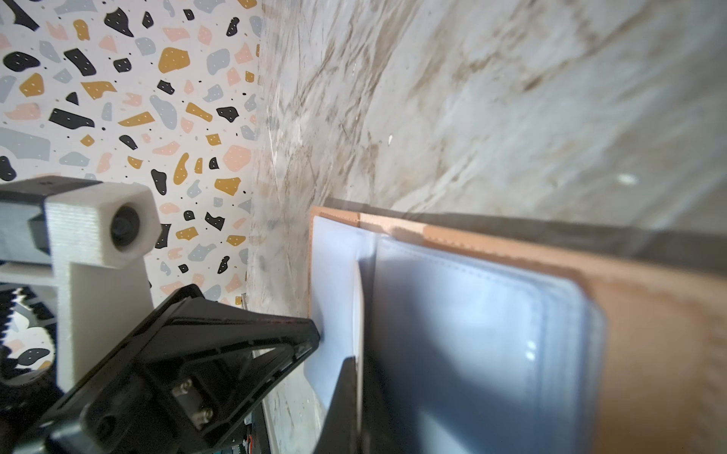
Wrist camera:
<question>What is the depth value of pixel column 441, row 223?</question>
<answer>About 8.1 cm from the camera.</answer>
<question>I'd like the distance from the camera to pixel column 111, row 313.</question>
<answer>Around 12.5 cm.</answer>
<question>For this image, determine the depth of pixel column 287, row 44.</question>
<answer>Depth: 29.2 cm.</answer>
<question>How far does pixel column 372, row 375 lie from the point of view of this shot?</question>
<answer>About 8.2 cm.</answer>
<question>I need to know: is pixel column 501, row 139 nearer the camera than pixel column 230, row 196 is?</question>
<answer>Yes.</answer>
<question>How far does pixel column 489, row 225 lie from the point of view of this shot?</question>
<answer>Somewhere near 6.7 cm.</answer>
